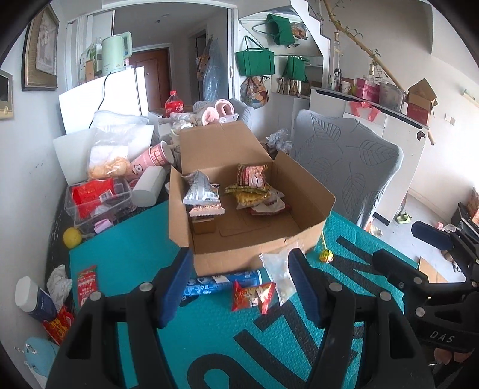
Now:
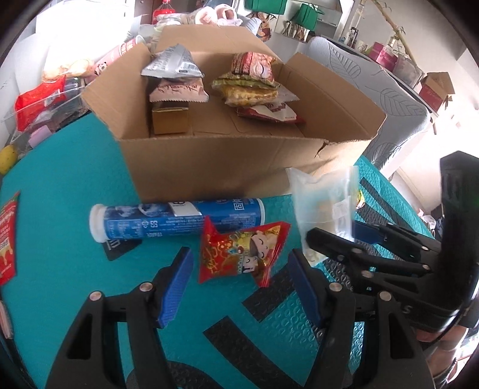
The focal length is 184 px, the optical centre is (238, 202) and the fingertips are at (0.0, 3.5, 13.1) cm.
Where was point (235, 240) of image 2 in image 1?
[248, 291]
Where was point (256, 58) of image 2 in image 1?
[251, 172]
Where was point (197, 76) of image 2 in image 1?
[216, 201]
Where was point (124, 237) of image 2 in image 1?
[190, 294]
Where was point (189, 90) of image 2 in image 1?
[212, 208]
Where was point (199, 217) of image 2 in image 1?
[228, 282]
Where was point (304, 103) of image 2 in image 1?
[288, 196]
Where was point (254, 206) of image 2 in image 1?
[255, 274]
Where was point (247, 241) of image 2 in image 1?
[253, 291]
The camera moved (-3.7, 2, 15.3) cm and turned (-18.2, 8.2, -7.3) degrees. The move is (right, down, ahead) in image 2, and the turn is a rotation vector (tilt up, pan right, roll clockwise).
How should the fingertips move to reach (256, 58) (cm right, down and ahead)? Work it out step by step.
In image 1: (251, 172)
Lens distortion: too large to triangulate
Depth by eye ~ 19.7 cm
Right of the camera ~ 2.4 cm
Down from the camera ~ -19.9 cm
From the fingertips = (right, down, depth) - fingertips = (2.4, -19.9, 19.7) - (0.0, 3.5, 13.1) = (2.4, -23.4, 6.6) cm
Is that point where the fingertips would close? no
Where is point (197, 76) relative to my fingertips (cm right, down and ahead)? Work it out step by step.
In image 1: (216, 201)
Lens distortion: too large to triangulate
Depth by eye ~ 15.9 cm
Right of the camera ~ -4.4 cm
Down from the camera ~ -13.4 cm
From the fingertips = (right, down, depth) - fingertips = (-4.4, -13.4, 15.9) - (0.0, 3.5, 13.1) = (-4.4, -16.9, 2.8) cm
Is that point where the fingertips would close? no
